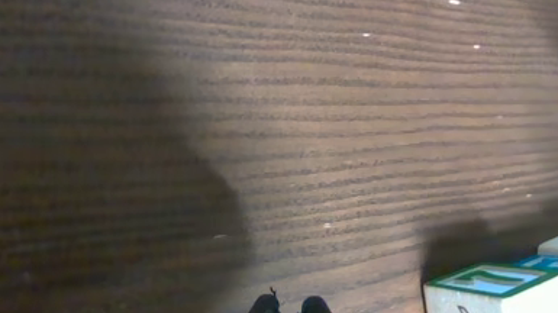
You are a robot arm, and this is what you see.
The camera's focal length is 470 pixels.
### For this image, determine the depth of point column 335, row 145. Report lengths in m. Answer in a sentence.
I'd say 0.132 meters.

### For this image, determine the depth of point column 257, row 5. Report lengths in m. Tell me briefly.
0.124 meters.

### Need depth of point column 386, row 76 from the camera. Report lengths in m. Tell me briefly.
Roughly 0.144 meters.

